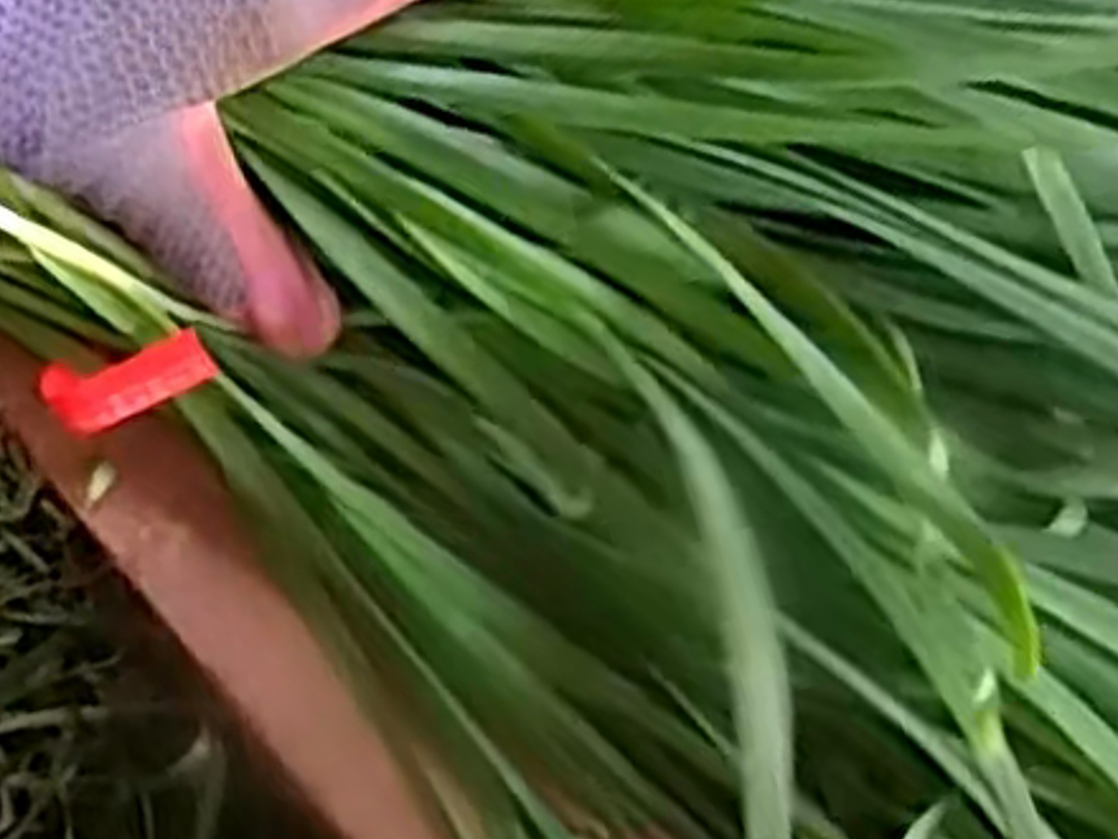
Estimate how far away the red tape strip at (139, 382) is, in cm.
34.6
